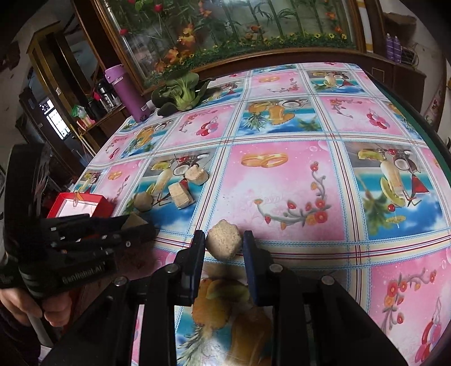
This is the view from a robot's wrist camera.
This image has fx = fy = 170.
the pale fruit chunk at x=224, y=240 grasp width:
26 mm
